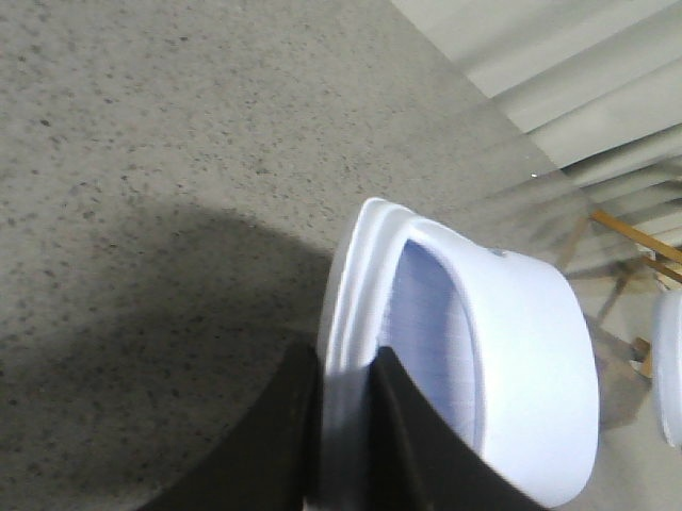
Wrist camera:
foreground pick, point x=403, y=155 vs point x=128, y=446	Point x=128, y=446.
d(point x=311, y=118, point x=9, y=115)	17.3 centimetres.
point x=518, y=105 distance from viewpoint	68.4 centimetres.
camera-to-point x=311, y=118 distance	31.5 centimetres.
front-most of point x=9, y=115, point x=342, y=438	Point x=342, y=438.
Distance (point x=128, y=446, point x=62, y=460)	2.1 centimetres.
